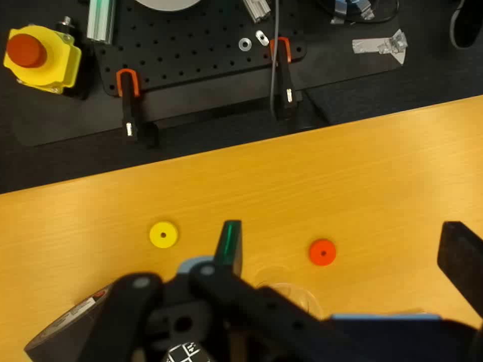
<question>open gripper how much for the orange circle at pixel (321, 249), in centimetres? Round it. Number only.</question>
<answer>4</answer>
<question>need width of the yellow disc
(Unit: centimetres) Round it. Number only.</question>
<answer>4</answer>
<question>What's the spatial distance between the orange circle at pixel (321, 249) and the yellow disc at pixel (164, 234), in centimetres? Round it. Number only.</question>
<answer>22</answer>
